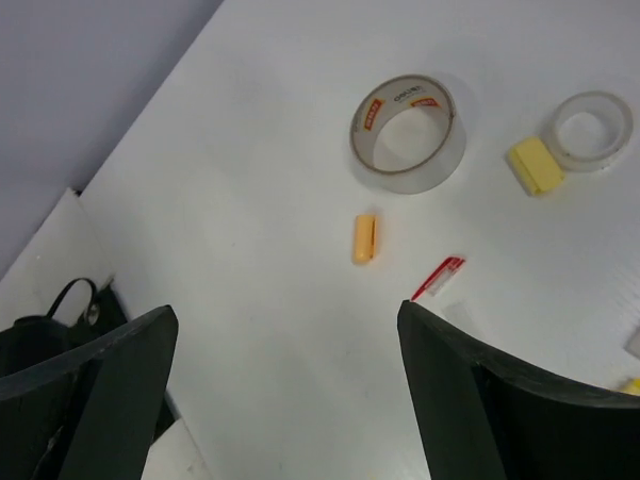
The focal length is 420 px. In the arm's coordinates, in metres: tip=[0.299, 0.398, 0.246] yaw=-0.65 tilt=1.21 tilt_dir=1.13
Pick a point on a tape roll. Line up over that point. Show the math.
Tape roll: at (419, 93)
Spot straight below the gripper: (430, 349)
Offset right in the picture ≈ 0.018 m (measured parallel to the ground, though from here the point appears left of the landing spot)
Offset up in the picture ≈ 0.205 m
Picture right, in the arm's axes = (cos(yaw), sin(yaw)) = (cos(-0.65), sin(-0.65)) = (0.796, -0.605)
Picture up, in the arm's axes = (-sin(yaw), cos(yaw)) = (0.605, 0.796)
Move = offset right × picture right + offset up × picture up = 0.018 × (0.796, -0.605) + 0.205 × (0.605, 0.796) = (0.138, 0.152) m
Target = tip + move = (0.299, 0.398) + (0.138, 0.152) = (0.437, 0.550) m
Distance to move = √(0.138² + 0.152²) = 0.205 m
Already lined up (within 0.02 m)? 0.205 ≥ 0.02, so no
